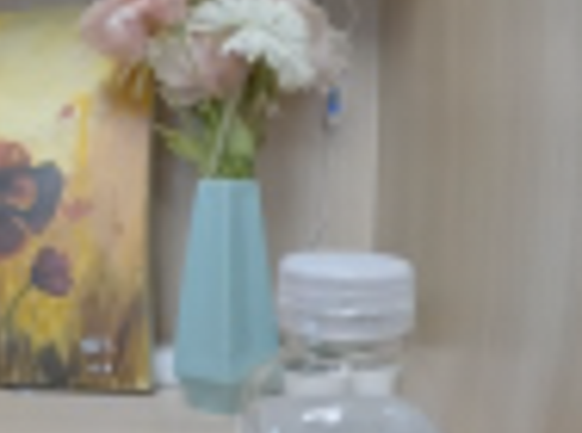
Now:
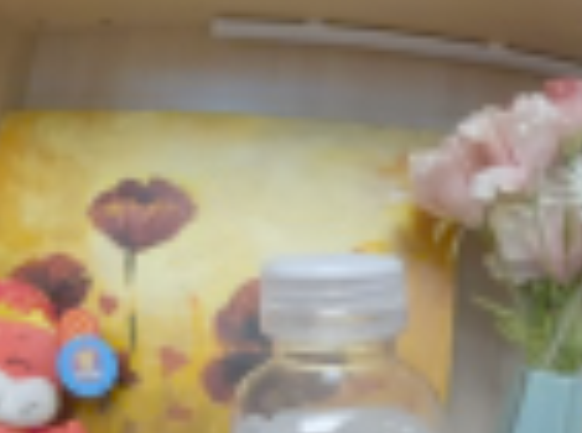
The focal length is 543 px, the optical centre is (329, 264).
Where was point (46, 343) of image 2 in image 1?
out of view
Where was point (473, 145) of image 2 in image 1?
out of view
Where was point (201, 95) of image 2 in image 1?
out of view
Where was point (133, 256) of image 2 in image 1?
out of view
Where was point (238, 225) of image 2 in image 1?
out of view
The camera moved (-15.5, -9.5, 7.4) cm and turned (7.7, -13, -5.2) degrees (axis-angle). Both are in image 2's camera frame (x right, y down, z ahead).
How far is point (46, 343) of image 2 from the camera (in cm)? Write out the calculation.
Same point in image 1: out of view, so can't triangulate
Estimated depth ≈ 39.7 cm
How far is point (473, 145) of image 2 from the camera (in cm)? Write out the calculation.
Same point in image 1: out of view, so can't triangulate
Estimated depth ≈ 35.7 cm
